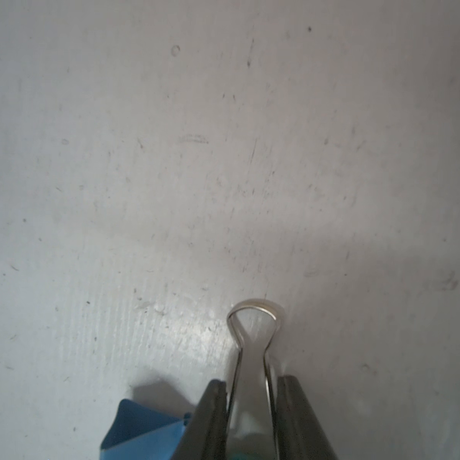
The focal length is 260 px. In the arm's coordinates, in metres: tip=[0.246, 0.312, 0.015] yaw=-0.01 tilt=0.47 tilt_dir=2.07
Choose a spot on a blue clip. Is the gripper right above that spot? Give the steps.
Blue clip: at (143, 430)
Going straight down, the gripper lands at: (241, 380)
Gap right in the image ≈ -0.039 m
Gap up in the image ≈ -0.021 m
Image right, in the arm's axes = (cos(yaw), sin(yaw)) = (cos(-0.01), sin(-0.01)) = (1.000, -0.010)
Image up, in the arm's axes = (-sin(yaw), cos(yaw)) = (0.010, 1.000)
Move = gap right × image right + gap up × image up = -0.039 × (1.000, -0.010) + (-0.021) × (0.010, 1.000) = (-0.039, -0.021) m
New position = tip + move = (0.246, 0.312) + (-0.039, -0.021) = (0.207, 0.291) m
Distance to move = √((-0.039)² + (-0.021)²) = 0.044 m
Lined up (within 0.02 m)? 0.044 ≥ 0.02, so no
